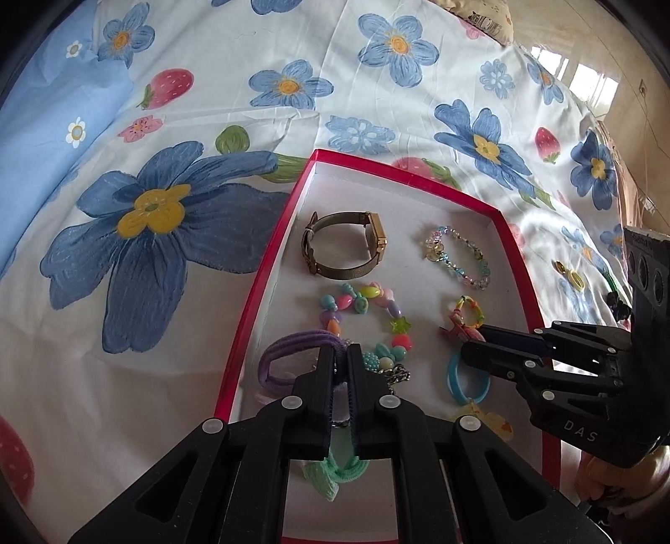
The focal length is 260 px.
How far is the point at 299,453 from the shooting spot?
0.066 metres

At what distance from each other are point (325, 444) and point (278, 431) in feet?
0.047

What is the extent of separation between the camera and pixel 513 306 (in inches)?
7.64

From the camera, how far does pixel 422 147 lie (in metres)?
0.368

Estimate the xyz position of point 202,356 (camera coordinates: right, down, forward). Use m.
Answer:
(-0.080, 0.041, 0.131)

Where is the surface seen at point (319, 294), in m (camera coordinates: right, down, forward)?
(-0.012, 0.005, 0.163)

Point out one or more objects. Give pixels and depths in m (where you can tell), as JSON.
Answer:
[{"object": "crystal bead bracelet", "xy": [436, 246]}, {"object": "yellow hair tie", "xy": [477, 311]}, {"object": "gold mesh watch", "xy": [372, 234]}, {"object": "purple hair tie", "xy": [284, 347]}, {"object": "red-rimmed box tray", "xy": [267, 268], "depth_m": 0.143}, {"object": "colourful bead bracelet", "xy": [369, 291]}]

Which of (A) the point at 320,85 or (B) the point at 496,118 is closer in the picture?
(A) the point at 320,85

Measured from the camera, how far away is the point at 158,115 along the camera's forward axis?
28.2cm

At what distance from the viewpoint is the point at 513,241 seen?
0.216m

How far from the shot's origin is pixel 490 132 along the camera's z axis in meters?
0.461

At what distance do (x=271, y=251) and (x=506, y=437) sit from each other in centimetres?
19.6

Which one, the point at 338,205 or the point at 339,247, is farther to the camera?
the point at 338,205

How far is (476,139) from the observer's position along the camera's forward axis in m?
0.442

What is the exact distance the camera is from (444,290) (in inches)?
7.52

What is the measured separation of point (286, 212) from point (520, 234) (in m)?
0.324

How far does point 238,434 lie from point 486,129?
69.1 cm

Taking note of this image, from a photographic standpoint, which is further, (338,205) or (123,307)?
(338,205)
